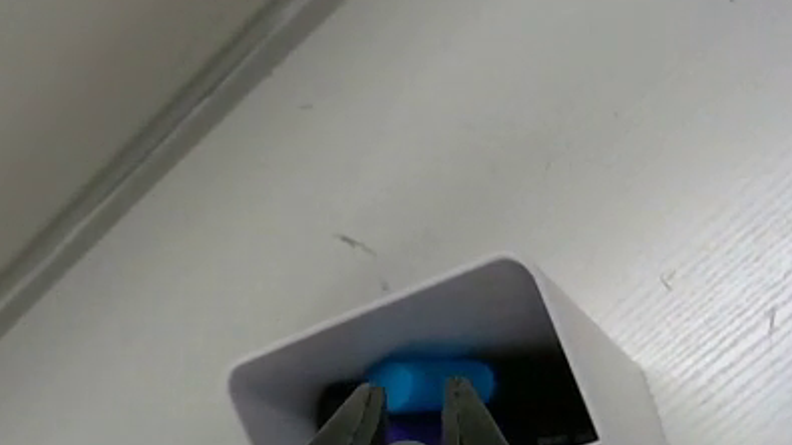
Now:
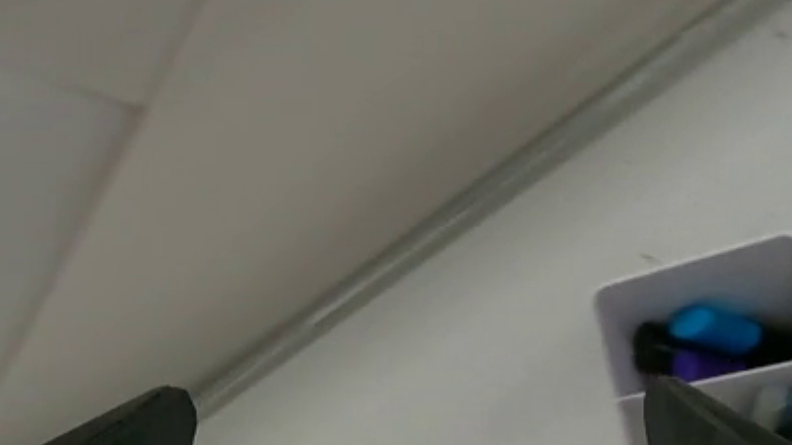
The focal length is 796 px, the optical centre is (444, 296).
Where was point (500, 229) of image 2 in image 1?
[159, 213]
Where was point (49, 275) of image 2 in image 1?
out of view
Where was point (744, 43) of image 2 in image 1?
out of view
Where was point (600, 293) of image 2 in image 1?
[240, 371]
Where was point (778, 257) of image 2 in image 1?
[501, 280]
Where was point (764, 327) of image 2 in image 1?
[498, 363]
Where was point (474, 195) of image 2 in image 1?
[121, 166]
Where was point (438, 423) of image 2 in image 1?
out of view
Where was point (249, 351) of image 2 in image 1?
out of view
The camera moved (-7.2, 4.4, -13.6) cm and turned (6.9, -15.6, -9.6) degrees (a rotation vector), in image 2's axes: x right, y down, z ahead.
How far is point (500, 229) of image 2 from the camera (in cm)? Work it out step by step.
Same point in image 1: (159, 213)
Lens distortion: small
Corrected for the turn = (159, 213) rotated by (-6.9, 15.6, 9.6) degrees = (396, 285)
Parallax in x = 396 - 500 = -104 px
Pixels from centre = 396 - 444 = -48 px
Depth = (focal length * move right - pixels from centre * move ahead) / parallax = (796 * (-7.2) - (-48) * (-13.6)) / (-104) = (-5731.2 - 652.8) / (-104) = -6384 / (-104) = 61.4 cm
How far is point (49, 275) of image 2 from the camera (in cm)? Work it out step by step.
Same point in image 1: out of view, so can't triangulate
Depth by eye: about 62.2 cm
